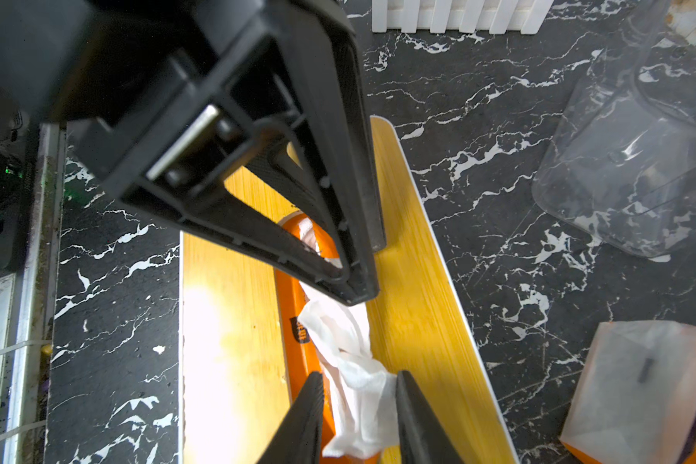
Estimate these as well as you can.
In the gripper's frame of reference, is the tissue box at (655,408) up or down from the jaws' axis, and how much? Down by 0.046 metres
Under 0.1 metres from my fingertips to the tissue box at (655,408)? No
